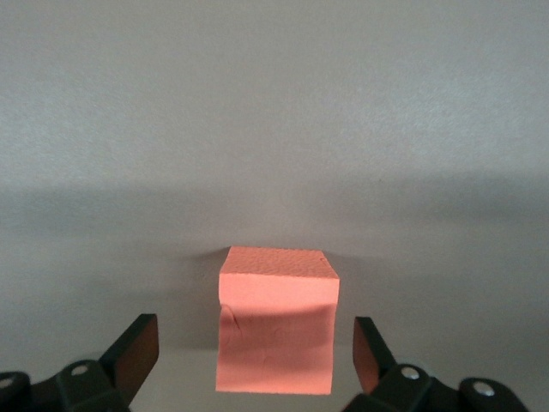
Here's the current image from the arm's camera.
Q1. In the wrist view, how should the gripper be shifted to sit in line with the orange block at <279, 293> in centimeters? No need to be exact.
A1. Go 1 cm to the right and 2 cm up.

